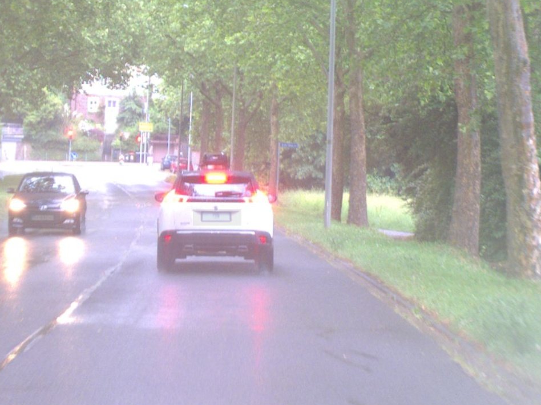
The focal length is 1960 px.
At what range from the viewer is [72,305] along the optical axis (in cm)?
2134

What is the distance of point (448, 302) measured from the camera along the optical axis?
21.2m

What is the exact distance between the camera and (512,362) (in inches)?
596

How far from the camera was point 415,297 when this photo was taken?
23.0 metres

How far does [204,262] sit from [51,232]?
18377mm

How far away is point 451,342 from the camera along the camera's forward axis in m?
17.1

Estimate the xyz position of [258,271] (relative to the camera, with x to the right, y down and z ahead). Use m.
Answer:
(-0.17, 0.97, 27.39)

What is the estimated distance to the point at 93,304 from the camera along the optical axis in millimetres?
20440

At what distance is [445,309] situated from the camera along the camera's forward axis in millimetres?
20671

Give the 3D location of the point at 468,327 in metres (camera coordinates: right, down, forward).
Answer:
(1.86, 1.17, 18.31)

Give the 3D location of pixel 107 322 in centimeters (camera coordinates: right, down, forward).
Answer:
(-154, 113, 1844)

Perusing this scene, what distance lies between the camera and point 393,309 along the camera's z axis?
2077 cm

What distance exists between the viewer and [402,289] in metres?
24.4
